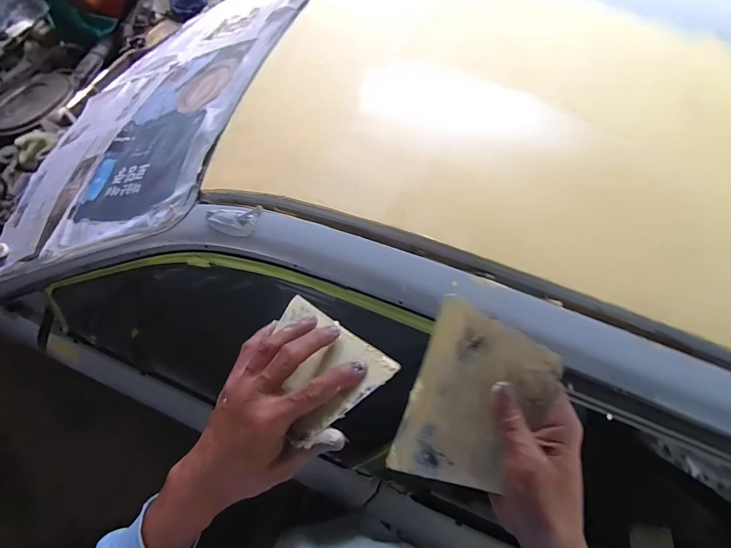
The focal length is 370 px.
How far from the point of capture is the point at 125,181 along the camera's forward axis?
679 mm

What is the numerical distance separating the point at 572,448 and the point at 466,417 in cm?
7.3

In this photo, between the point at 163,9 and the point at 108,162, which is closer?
the point at 108,162

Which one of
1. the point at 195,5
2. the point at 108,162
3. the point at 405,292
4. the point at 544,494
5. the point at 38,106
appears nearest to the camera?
the point at 544,494

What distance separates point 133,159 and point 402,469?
0.730 metres

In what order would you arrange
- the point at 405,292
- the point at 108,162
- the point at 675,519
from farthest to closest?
the point at 675,519
the point at 108,162
the point at 405,292

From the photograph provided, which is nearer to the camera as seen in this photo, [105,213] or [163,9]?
[105,213]

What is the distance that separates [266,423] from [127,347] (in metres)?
0.689

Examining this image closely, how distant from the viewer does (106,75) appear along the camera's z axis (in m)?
1.360

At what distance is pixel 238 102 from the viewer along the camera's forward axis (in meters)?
0.640

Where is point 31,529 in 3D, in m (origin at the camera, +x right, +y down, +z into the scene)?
(-1.493, 1.143, 1.641)

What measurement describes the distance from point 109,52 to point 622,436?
2486 mm

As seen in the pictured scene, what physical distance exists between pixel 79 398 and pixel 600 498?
7.580 ft

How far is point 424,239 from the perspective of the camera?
0.489 m

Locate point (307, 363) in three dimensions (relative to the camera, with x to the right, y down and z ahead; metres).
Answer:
(-0.051, 0.078, 0.319)

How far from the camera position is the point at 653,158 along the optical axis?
68.7cm

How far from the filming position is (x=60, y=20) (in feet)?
4.925

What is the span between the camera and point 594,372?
444 mm

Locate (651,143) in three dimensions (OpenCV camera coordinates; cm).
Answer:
(52.1, -23.7, 66.9)

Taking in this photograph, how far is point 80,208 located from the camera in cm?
72.1

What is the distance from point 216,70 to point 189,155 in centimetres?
24.4

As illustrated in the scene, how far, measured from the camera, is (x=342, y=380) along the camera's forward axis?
279 mm

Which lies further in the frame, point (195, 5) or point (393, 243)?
point (195, 5)
